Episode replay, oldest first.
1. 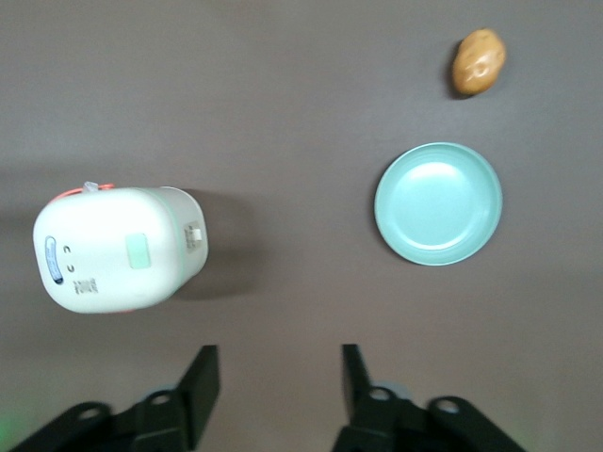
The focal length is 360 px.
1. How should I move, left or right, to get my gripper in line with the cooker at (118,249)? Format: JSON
{"result": "left"}
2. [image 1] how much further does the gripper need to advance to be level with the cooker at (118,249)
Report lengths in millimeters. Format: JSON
{"result_mm": 301}
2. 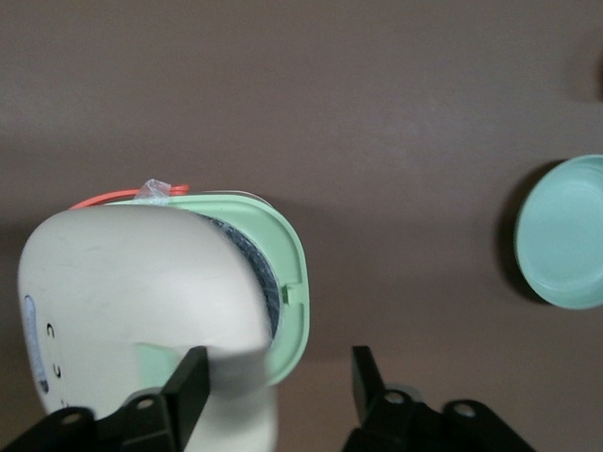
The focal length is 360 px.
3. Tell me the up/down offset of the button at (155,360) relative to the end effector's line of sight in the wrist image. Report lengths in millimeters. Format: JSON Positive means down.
{"down_mm": 3}
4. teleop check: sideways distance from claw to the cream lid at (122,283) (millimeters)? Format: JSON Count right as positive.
{"right_mm": -69}
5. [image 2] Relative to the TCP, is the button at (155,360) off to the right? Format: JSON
{"result": false}
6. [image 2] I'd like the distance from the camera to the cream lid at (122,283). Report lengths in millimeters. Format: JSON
{"result_mm": 154}
